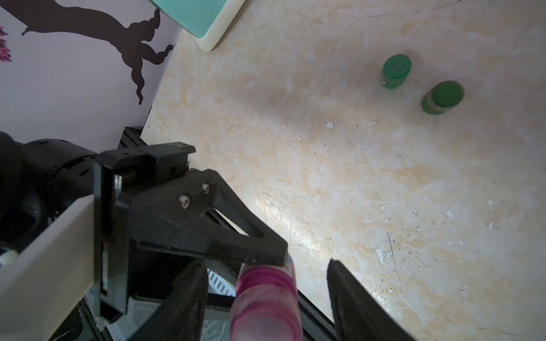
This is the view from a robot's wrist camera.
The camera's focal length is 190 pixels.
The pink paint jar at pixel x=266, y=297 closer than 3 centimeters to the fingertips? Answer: yes
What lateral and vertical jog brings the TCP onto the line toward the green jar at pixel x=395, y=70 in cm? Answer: 17.5 centimeters to the right, 7.8 centimeters up
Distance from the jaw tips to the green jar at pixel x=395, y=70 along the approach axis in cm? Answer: 22.5 centimeters
